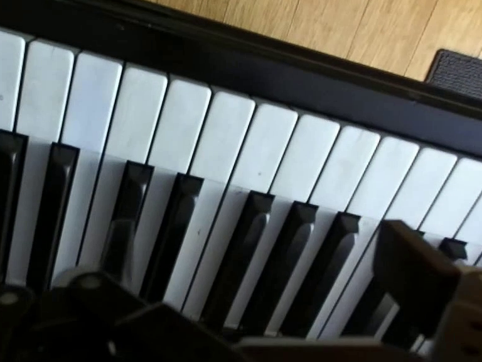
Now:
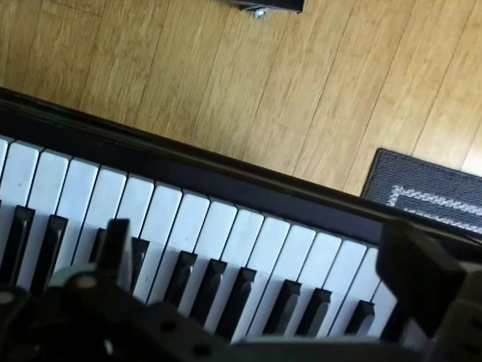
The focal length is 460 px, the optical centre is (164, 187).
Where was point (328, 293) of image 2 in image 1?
[462, 244]
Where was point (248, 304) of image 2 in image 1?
[347, 266]
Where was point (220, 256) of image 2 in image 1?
[309, 197]
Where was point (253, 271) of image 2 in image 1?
[355, 217]
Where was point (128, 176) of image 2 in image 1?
[170, 78]
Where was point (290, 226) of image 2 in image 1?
[420, 150]
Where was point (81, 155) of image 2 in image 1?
[93, 47]
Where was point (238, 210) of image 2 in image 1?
[341, 127]
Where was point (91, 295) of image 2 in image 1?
on the gripper
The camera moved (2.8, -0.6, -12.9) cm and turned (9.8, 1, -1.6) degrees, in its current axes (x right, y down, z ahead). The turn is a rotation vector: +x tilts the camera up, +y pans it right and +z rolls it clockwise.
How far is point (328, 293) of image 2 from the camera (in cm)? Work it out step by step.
In image 1: (462, 244)
Lens distortion: small
Without the rotation = (462, 244) rotated by (-9.8, -1, 1.6) degrees = (459, 334)
Shift in x = 459 − 328 = 131 px
Pixels from centre = 459 − 164 = 295 px
Depth = (focal length × move right − pixels from centre × move ahead) / shift = (460 × 2.8 − 295 × (-12.9)) / 131 = (1288 − (-3805.5)) / 131 = 5093.5 / 131 = 38.9 cm
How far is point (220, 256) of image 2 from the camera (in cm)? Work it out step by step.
In image 1: (309, 197)
Lens distortion: small
Without the rotation = (309, 197) rotated by (-9.8, -1, 1.6) degrees = (301, 281)
Shift in x = 301 − 220 = 81 px
Pixels from centre = 301 − 164 = 137 px
Depth = (focal length × move right − pixels from centre × move ahead) / shift = (460 × 2.8 − 137 × (-12.9)) / 81 = (1288 − (-1767.3)) / 81 = 3055.3 / 81 = 37.7 cm
